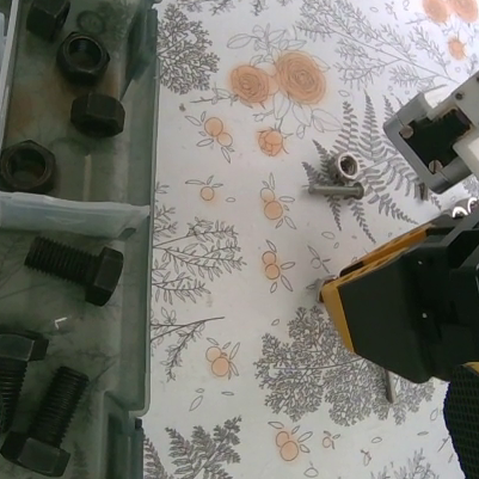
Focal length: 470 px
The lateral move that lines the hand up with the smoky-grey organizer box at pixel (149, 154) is 3 centimetres left.
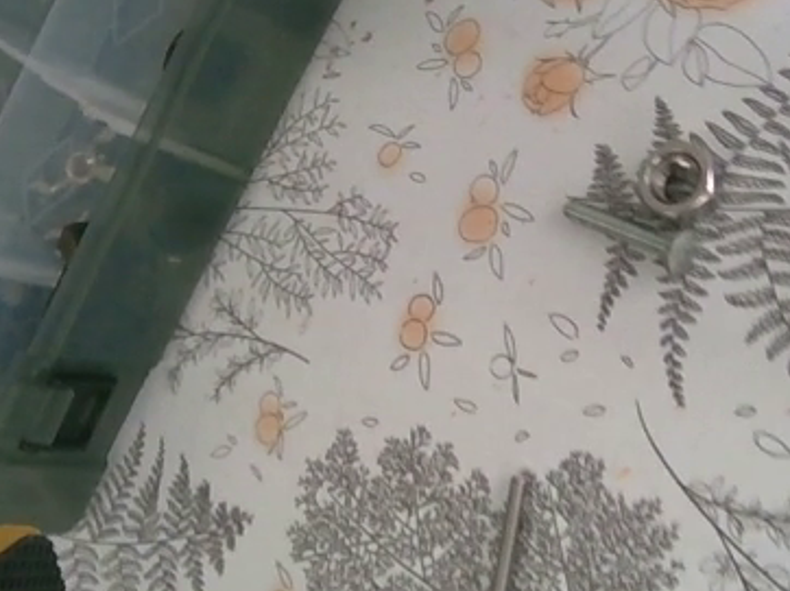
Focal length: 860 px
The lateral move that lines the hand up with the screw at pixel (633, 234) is 4 centimetres right.
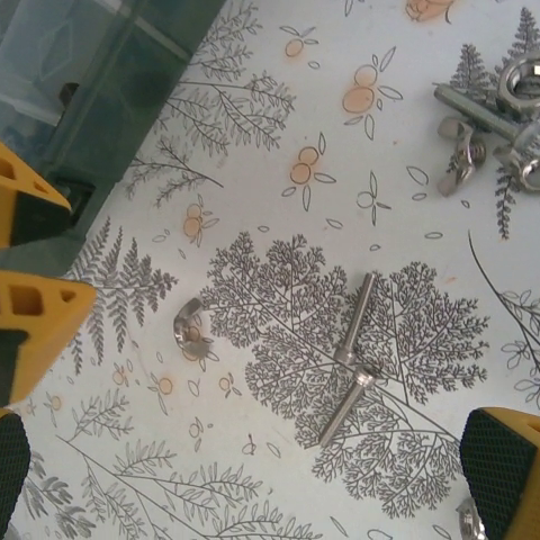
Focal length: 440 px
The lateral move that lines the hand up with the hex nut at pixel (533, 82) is 9 centimetres right.
